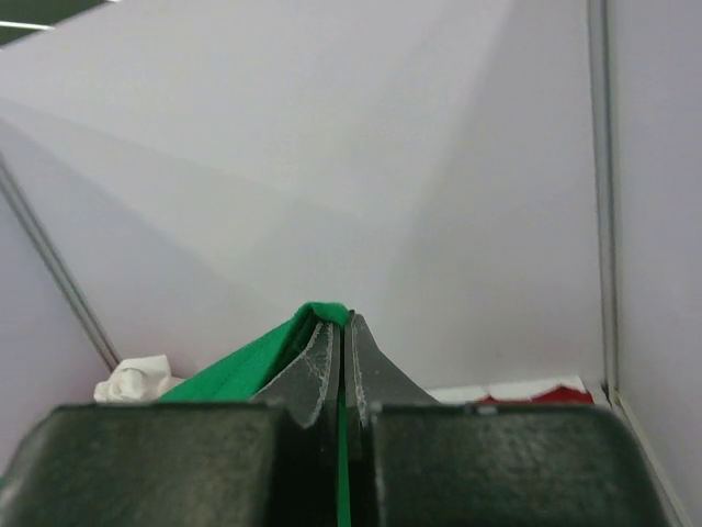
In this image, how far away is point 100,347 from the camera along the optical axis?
112.3 cm

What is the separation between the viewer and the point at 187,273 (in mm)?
988

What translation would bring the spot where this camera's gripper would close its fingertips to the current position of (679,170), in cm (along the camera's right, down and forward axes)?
(39.9, -13.3, 36.0)

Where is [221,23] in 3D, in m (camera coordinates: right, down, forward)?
(-0.224, -0.421, 0.742)

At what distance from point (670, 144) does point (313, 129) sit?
1.786 ft

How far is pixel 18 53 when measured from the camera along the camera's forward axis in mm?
837

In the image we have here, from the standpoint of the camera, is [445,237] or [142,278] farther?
[142,278]

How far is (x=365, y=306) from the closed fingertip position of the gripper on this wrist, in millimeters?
788

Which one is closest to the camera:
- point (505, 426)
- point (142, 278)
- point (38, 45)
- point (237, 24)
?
point (505, 426)

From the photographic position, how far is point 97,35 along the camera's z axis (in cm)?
79.2

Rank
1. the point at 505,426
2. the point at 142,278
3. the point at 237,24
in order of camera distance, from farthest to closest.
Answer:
the point at 142,278 → the point at 237,24 → the point at 505,426

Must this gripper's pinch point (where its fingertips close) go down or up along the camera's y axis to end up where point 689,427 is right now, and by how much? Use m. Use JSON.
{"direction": "down", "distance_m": 0.200}

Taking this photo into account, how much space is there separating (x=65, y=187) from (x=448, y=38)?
33.88 inches

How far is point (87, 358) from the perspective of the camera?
1.09 meters

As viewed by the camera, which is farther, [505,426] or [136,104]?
[136,104]

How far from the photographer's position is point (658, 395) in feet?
2.18

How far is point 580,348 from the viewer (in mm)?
875

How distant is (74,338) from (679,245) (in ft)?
4.09

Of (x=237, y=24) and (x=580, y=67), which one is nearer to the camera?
(x=580, y=67)

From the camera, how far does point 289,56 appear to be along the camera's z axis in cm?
74.4

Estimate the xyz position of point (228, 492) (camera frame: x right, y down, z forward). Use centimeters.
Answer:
(-0.8, 1.6, 3.0)

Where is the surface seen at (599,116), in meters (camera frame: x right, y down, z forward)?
(0.406, -0.239, 0.688)

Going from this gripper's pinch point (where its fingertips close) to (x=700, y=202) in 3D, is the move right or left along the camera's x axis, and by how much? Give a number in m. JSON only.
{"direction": "right", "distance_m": 0.394}

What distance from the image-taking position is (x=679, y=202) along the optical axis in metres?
0.52

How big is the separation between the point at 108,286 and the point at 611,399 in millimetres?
1168

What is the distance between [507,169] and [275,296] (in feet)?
1.80
